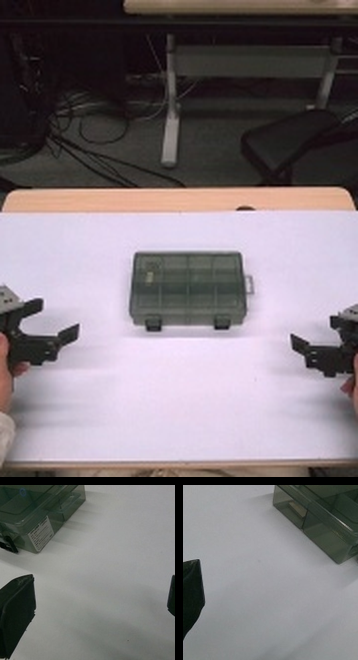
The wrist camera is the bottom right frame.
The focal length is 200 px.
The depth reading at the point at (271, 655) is 14.3cm.
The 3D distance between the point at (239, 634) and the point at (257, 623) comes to 1.6cm.
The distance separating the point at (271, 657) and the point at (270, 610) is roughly 3.8cm.
